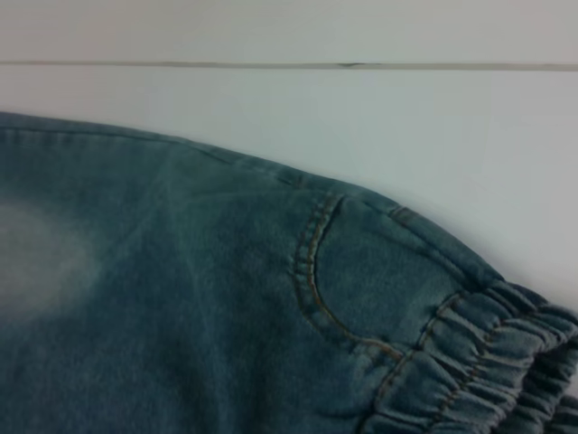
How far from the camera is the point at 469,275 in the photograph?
25.5 cm

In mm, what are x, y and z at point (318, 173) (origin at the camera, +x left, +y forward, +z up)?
(-14, 318, 26)

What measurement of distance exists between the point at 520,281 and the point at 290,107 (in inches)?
6.96

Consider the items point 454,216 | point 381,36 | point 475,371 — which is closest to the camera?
point 475,371

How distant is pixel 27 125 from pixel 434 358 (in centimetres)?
35.8

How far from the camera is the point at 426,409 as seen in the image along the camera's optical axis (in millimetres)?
234

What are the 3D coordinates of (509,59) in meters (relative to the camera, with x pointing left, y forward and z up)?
(-0.122, 0.314, 0.091)

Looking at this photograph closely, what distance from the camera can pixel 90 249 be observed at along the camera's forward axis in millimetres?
348

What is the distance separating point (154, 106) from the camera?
0.40 metres

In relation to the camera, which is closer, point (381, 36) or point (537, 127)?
point (537, 127)

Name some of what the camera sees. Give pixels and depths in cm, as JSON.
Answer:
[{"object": "elastic waist", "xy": [487, 361], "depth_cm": 23.4}]

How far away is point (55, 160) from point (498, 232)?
0.31 meters

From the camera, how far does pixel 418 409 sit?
235 millimetres

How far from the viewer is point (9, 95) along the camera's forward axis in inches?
18.29

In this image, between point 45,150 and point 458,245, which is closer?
point 458,245

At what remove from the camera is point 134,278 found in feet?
1.06

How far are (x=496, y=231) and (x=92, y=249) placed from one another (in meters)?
0.24

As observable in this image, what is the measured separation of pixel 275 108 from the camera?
1.165 feet
